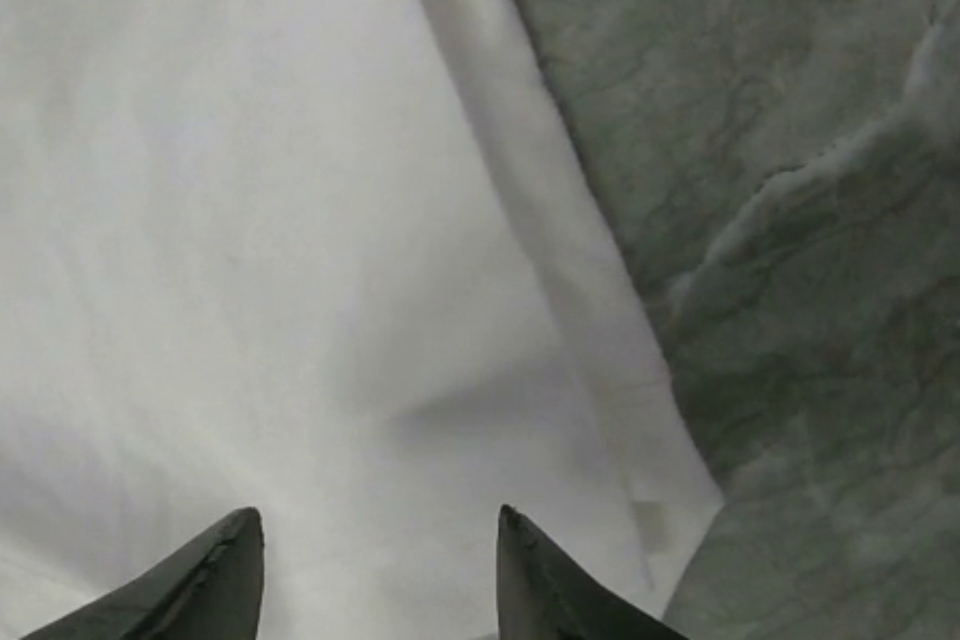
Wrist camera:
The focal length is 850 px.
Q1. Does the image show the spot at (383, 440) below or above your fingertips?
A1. The spot at (383, 440) appears above the fingertips in the image.

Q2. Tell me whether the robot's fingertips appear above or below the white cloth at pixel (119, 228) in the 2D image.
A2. The robot's fingertips appear below the white cloth at pixel (119, 228) in the 2D image.

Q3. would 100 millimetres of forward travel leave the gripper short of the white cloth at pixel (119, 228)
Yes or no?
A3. No

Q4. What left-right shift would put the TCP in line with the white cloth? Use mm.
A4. With respect to the gripper tips, the lateral displacement of the white cloth is 57 millimetres to the left.

